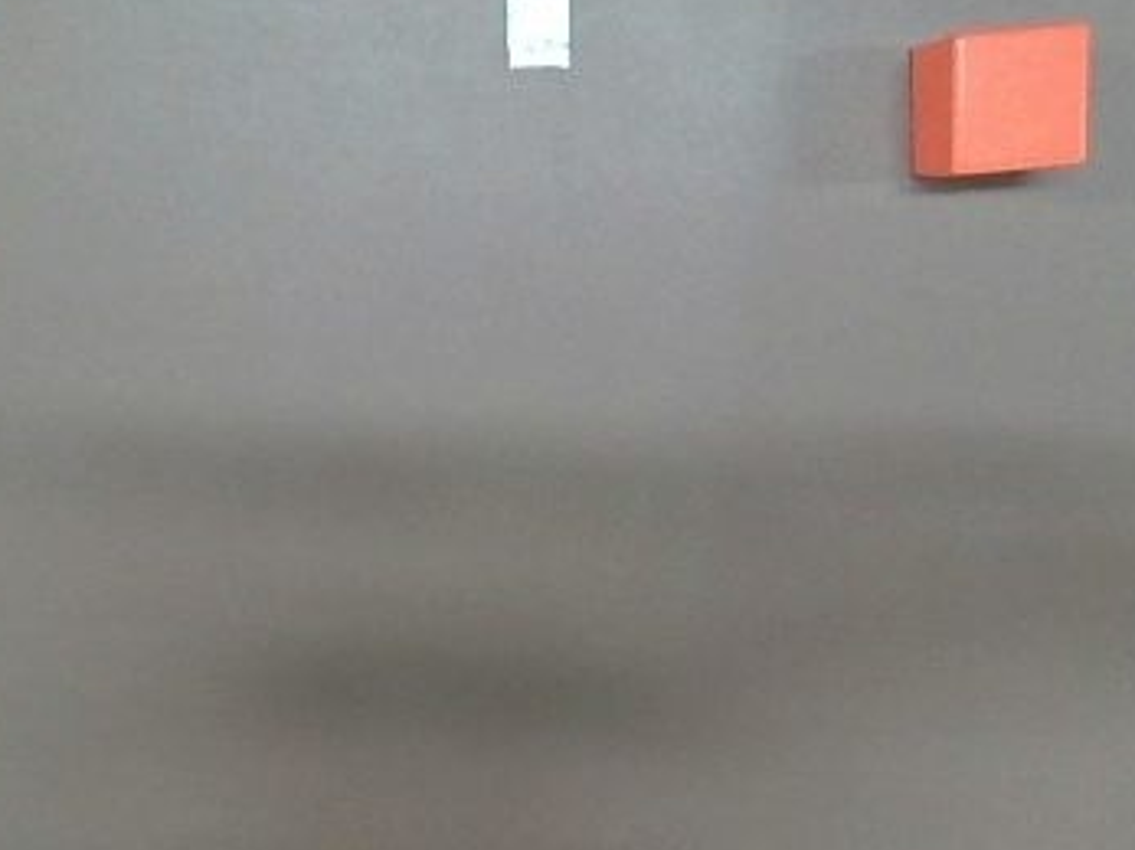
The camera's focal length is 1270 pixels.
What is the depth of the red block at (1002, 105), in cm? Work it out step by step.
True size ≈ 4.9 cm
Endpoints: (996, 32), (1008, 172)
Size in the image = √((1008 - 996)² + (172 - 32)²) = 141 px
Distance = focal length × true size / size in the image = 1270 × 4.9 / 141 = 44.1 cm
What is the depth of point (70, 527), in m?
0.546
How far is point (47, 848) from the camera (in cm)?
58.9
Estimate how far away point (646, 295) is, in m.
0.519
